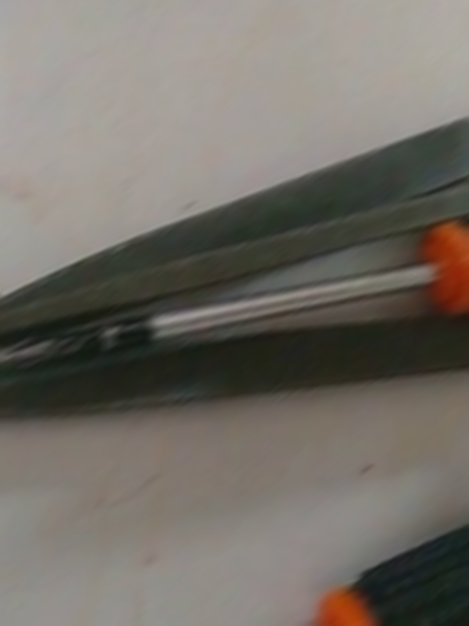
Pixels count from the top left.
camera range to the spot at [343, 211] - 11.5 centimeters
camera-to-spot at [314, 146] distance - 11.9 centimeters
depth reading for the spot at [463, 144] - 12.2 centimeters
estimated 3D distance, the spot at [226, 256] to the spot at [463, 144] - 3.7 centimeters
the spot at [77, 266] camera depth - 10.6 centimeters
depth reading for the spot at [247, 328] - 10.7 centimeters
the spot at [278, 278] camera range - 11.1 centimeters
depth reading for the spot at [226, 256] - 10.8 centimeters
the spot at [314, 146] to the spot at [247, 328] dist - 2.7 centimeters
